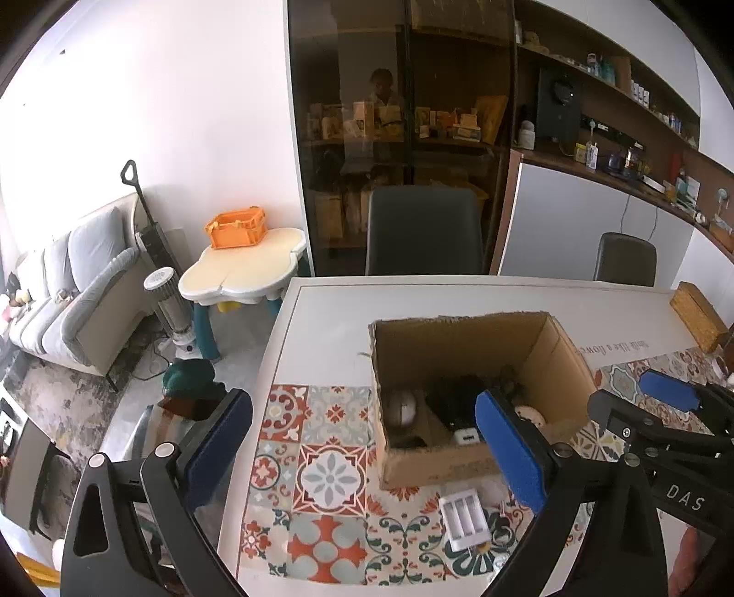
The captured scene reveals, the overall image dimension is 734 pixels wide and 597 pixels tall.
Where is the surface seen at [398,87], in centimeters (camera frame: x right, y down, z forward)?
(13.0, -84.8, 80.8)

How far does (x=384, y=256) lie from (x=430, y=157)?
0.54 meters

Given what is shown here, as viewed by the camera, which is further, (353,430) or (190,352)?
(190,352)

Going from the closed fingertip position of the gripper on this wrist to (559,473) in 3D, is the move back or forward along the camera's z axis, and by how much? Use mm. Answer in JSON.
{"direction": "back", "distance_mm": 76}

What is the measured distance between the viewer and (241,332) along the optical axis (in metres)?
1.54

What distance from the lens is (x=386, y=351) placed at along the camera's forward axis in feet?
1.07

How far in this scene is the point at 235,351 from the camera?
143.1 centimetres

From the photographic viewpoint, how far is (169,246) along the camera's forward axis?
1463 millimetres

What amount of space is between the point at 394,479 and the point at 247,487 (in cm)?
19.6

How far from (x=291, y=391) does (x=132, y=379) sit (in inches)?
62.02

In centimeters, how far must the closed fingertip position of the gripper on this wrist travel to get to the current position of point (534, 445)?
8.2

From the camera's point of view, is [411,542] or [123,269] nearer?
[411,542]

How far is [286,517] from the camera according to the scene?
267 millimetres

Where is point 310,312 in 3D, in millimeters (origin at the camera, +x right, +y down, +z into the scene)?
(-106, 1, 554)

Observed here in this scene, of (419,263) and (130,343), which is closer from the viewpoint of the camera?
(419,263)

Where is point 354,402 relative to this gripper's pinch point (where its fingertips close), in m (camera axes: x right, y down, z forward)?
(-0.014, 0.097, 0.268)

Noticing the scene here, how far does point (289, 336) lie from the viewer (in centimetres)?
50.6

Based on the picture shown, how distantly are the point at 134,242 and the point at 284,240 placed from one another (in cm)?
104.4

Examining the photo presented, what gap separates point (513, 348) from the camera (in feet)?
1.11

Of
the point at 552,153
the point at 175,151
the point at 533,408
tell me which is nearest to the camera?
the point at 533,408

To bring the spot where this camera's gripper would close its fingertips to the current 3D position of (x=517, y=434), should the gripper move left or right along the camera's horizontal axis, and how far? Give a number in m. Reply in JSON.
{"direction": "right", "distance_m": 0.049}

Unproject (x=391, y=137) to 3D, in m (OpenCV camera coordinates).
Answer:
(0.105, -0.671, 0.932)

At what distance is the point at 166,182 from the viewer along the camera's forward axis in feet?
4.13

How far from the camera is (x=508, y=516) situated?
24.8 cm

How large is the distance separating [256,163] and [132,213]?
34.91 inches

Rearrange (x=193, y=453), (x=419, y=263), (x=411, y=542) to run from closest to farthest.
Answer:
(x=193, y=453), (x=411, y=542), (x=419, y=263)

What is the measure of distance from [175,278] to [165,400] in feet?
3.56
